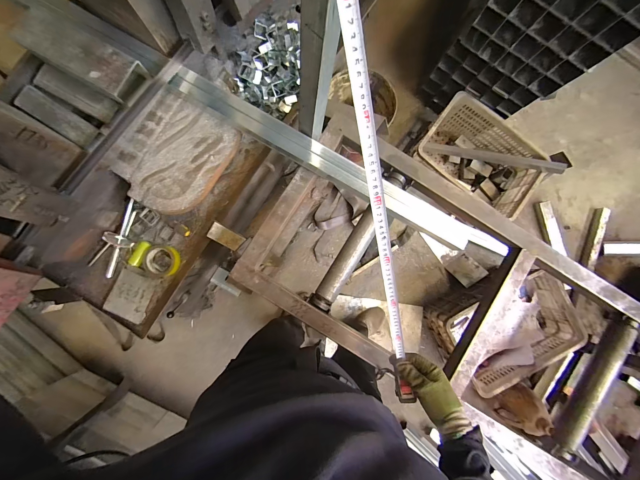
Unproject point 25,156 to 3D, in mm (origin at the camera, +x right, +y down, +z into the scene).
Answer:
(-571, -161, 523)

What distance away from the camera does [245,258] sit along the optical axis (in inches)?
28.48

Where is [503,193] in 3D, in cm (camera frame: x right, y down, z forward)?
(89.9, -22.7, 132.3)

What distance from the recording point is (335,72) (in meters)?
1.118

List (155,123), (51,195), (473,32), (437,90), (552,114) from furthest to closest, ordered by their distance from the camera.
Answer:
(552,114) → (437,90) → (473,32) → (155,123) → (51,195)

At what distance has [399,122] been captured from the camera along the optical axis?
135.4cm

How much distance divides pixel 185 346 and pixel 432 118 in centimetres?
172.3

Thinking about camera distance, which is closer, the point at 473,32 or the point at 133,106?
the point at 133,106

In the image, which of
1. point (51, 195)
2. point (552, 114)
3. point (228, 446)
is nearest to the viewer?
point (228, 446)

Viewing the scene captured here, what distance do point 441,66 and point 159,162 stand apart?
1209 millimetres

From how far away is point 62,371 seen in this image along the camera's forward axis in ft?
4.007

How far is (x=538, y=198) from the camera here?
58.01 inches

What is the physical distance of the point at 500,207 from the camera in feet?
4.285

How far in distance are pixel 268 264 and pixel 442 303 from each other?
0.940m

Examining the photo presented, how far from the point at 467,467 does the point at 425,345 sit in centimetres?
106.9

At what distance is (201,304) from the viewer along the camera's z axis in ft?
4.382

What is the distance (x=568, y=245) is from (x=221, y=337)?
1968 millimetres

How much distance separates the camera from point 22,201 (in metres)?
0.477

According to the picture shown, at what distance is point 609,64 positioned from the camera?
1355 mm

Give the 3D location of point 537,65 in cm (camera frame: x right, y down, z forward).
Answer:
(76.9, -61.8, 95.5)

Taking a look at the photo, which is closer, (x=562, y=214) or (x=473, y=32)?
(x=473, y=32)

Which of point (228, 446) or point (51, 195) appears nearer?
point (228, 446)

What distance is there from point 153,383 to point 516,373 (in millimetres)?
1672
